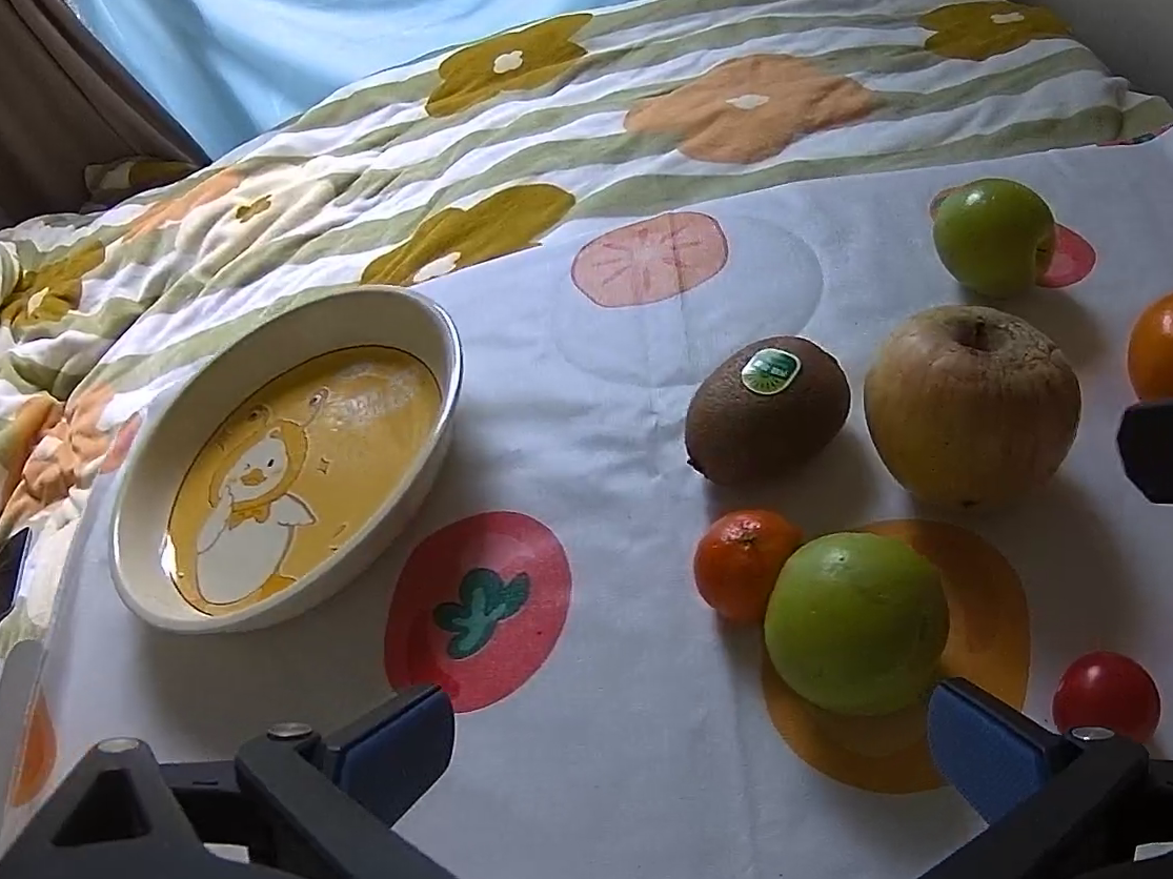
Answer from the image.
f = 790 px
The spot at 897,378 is 53 mm above the work surface.
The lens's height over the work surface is 231 mm.
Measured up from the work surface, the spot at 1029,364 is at 59 mm.
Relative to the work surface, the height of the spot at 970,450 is 44 mm.
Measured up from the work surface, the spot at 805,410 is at 27 mm.
